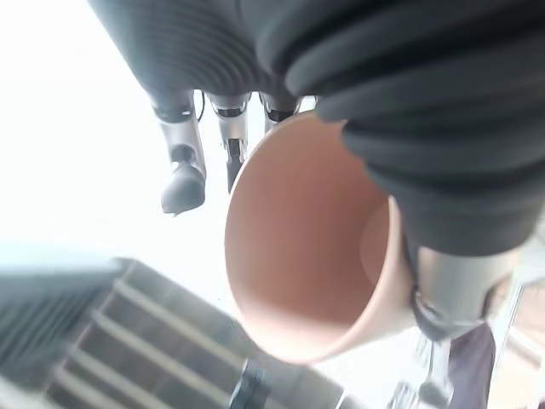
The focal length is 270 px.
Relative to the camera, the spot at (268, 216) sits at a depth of 13.3 cm.
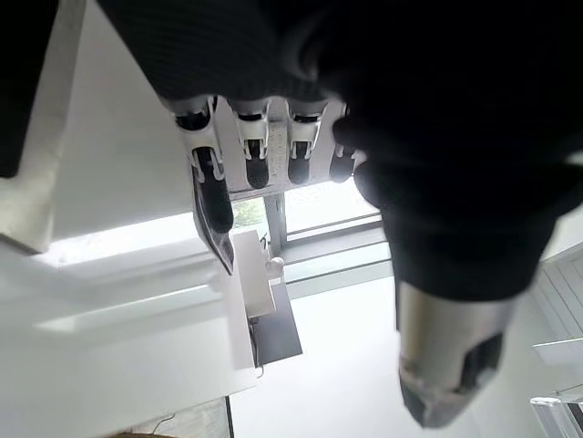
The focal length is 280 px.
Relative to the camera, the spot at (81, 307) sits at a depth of 12.7 cm.
